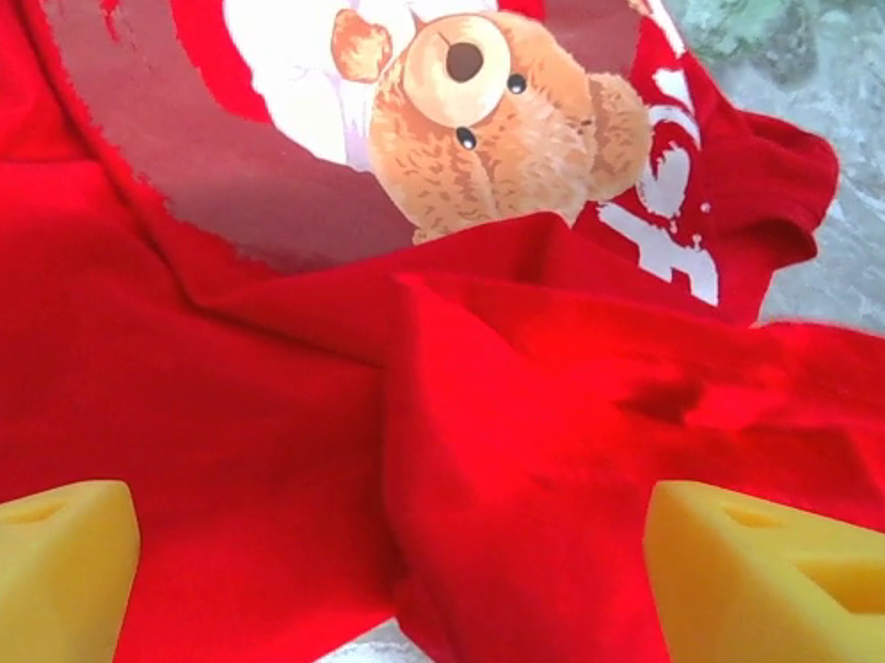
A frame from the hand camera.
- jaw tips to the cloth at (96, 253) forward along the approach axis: 10.0 cm.
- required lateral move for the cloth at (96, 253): Left.
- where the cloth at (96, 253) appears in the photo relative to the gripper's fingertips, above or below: Above.
